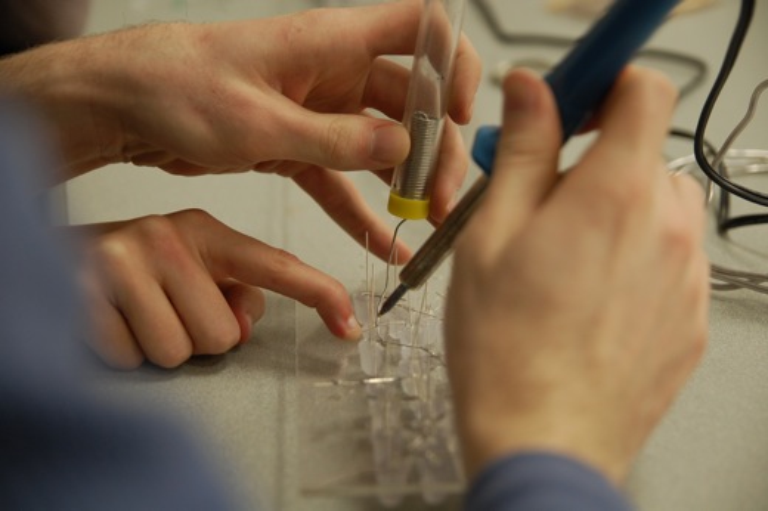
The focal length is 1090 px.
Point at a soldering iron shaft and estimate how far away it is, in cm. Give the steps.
Position in the image: (436, 245)
Edges: (381, 315), (486, 177)
Apparent size = sqrt((486 - 381)**2 + (315 - 177)**2) = 173 px
Physical size ~ 5.7 cm
Distance = focal length * physical size / apparent size = 1090 * 5.7 / 173 = 35.9 cm
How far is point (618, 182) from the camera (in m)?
0.282
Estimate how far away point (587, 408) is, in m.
0.275
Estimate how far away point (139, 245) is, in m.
0.383
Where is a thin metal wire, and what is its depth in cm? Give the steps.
Position in the image: (389, 263)
Edges: (378, 309), (400, 220)
Apparent size = sqrt((400 - 378)**2 + (309 - 220)**2) = 92 px
Physical size ~ 3.7 cm
Distance = focal length * physical size / apparent size = 1090 * 3.7 / 92 = 43.8 cm
